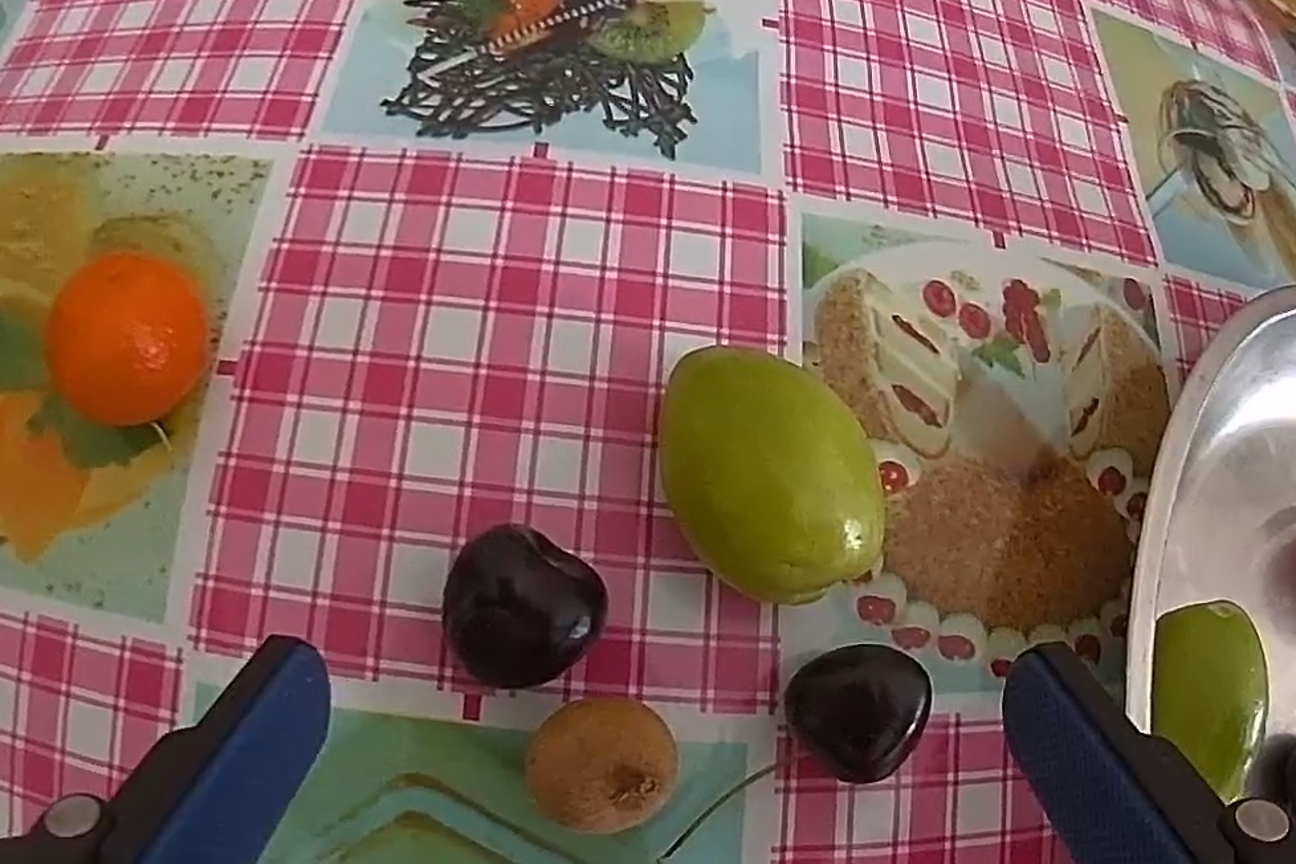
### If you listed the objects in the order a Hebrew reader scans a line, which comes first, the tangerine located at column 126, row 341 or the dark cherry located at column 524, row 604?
The dark cherry

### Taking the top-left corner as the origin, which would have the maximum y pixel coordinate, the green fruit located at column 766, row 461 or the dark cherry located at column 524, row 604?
The dark cherry

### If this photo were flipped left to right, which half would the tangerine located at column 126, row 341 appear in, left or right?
Right

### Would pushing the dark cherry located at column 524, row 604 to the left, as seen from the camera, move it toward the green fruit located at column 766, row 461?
No

